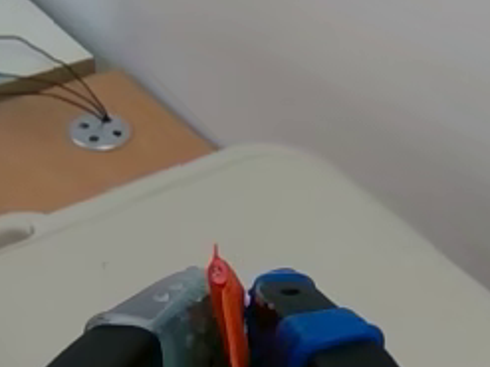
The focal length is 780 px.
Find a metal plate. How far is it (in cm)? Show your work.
Location: (90, 131)
Edges: (70, 132), (129, 132)
Size in pixels = 129 − 70 = 59 px
Physical size ≈ 7.1 cm
Depth = focal length × physical size ÷ size in pixels = 780 × 7.1 ÷ 59 = 93.9 cm
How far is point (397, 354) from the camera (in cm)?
47.2
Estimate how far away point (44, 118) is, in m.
0.949
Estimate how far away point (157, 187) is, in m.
0.551
